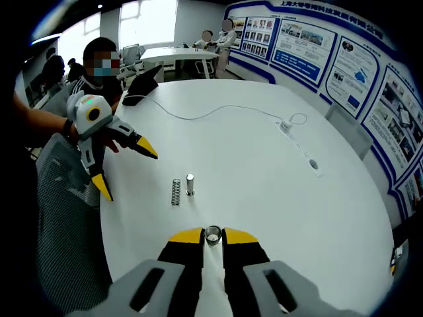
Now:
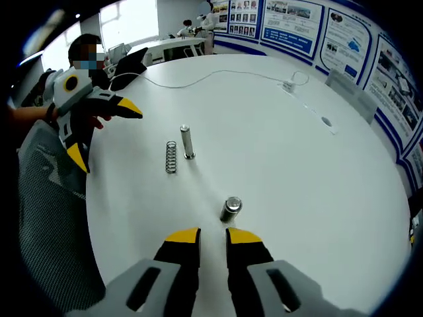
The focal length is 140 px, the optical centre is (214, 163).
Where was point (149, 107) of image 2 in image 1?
[158, 134]
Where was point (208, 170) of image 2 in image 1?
[203, 207]
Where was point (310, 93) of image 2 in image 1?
[307, 132]
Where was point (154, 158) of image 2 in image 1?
[162, 190]
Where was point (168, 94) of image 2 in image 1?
[177, 126]
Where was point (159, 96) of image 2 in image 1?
[168, 126]
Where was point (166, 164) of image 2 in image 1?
[171, 197]
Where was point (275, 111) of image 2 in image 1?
[267, 156]
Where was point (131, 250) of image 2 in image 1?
[140, 258]
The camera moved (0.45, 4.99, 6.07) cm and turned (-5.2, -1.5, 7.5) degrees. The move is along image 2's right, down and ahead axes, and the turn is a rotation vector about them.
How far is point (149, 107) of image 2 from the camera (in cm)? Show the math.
Same point in image 1: (158, 134)
Lens distortion: too large to triangulate
Depth by eye: about 28.8 cm
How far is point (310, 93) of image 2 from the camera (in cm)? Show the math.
Same point in image 1: (307, 132)
Lens distortion: too large to triangulate
Depth by eye: about 40.7 cm
